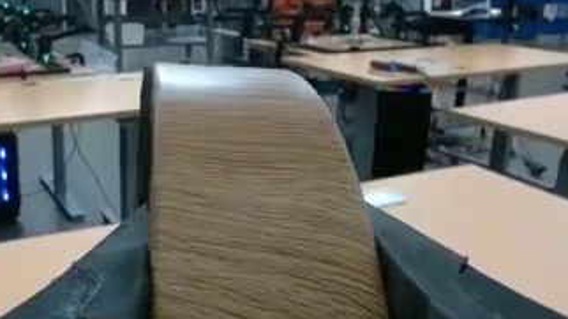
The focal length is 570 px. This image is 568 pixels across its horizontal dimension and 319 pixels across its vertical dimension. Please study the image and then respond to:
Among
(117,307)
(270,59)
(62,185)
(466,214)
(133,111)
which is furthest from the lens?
(270,59)

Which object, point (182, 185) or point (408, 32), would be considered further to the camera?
point (408, 32)

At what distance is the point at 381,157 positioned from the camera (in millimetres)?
3375

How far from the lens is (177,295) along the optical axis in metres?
0.082

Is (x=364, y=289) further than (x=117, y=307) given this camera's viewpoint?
Yes

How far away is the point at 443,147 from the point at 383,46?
0.746 m

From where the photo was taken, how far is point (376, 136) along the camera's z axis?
3.321 metres

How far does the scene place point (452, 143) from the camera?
3.836 metres

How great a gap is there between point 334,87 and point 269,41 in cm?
52.0

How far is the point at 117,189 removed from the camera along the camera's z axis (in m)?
3.163

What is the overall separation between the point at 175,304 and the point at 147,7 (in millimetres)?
5408

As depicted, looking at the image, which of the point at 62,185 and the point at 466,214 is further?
the point at 62,185

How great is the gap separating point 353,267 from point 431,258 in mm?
12

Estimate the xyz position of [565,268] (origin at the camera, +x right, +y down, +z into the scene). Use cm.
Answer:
(51.2, 19.9, 114.0)

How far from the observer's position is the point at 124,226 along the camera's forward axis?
9.6 cm

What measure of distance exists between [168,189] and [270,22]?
381.9 cm

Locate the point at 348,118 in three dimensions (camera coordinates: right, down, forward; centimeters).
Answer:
(39.0, -25.9, 366.0)

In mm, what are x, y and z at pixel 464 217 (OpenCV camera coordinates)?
(393, 126, 1334)

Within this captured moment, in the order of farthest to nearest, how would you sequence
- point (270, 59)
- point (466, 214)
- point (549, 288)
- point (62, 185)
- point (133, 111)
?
1. point (270, 59)
2. point (62, 185)
3. point (133, 111)
4. point (466, 214)
5. point (549, 288)

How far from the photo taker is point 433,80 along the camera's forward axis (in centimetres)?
289.8

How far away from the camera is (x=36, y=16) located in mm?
3075

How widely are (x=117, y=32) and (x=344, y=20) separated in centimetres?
217.6

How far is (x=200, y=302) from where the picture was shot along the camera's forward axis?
3.25 inches
